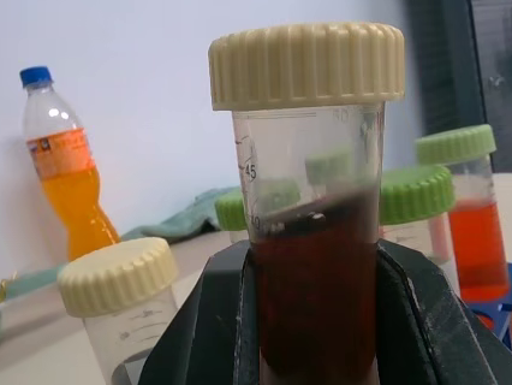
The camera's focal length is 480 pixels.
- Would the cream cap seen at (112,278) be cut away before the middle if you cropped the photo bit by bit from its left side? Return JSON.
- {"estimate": "yes"}
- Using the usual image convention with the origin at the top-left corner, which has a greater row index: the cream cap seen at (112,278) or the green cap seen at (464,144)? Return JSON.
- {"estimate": "the cream cap"}
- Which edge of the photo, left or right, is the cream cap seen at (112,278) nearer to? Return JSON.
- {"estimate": "left"}
